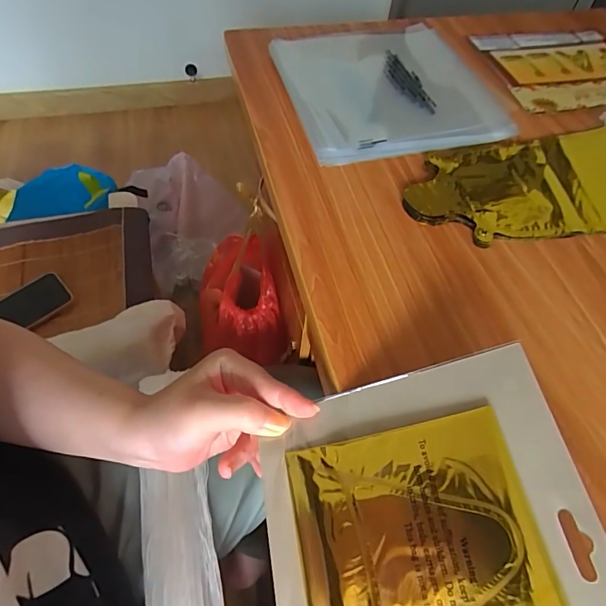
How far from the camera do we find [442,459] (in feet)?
0.742

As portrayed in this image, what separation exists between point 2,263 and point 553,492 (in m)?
0.809

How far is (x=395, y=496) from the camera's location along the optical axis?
226mm

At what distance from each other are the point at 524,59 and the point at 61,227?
74.5cm

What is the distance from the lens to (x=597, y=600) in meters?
0.183

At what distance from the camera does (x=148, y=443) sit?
0.938 ft

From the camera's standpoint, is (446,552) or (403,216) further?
(403,216)

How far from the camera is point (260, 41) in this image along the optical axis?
510 millimetres

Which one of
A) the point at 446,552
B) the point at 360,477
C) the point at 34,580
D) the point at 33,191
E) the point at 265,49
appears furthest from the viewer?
the point at 33,191

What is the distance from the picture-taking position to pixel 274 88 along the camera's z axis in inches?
17.96

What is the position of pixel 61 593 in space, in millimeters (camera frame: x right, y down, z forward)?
(-173, 208, 311)

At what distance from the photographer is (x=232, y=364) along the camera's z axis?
0.295 m

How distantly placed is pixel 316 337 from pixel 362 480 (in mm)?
98

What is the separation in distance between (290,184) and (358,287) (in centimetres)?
12.5

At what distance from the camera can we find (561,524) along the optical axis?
199mm

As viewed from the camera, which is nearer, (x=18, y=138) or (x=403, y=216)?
(x=403, y=216)

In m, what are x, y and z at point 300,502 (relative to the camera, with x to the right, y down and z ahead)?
(-0.001, 0.114, 0.248)

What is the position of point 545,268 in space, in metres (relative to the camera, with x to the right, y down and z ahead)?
(0.191, -0.027, 0.340)

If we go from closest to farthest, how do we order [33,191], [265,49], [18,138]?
1. [265,49]
2. [33,191]
3. [18,138]

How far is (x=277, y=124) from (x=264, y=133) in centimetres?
1.7

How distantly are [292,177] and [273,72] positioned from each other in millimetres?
164

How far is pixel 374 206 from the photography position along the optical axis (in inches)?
14.61

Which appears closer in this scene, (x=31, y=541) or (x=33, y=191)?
(x=31, y=541)
